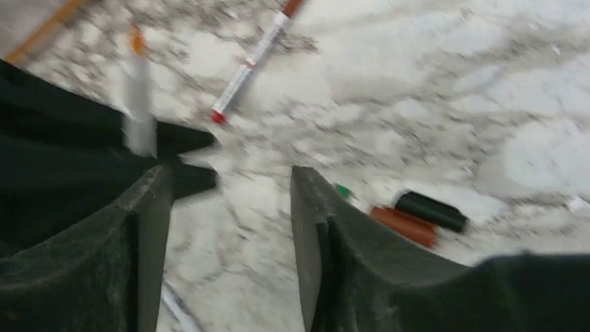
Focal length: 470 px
**Between the brown cap located at 411,223 and the image centre, which has the larger pixel x-coordinate, the centre or the object? Format: JSON**
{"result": "the object"}

**From the wrist camera's view, on which side of the gripper, right or left, could another object sit without sharing the brown cap located at 411,223's side? Format: JSON**
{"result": "left"}

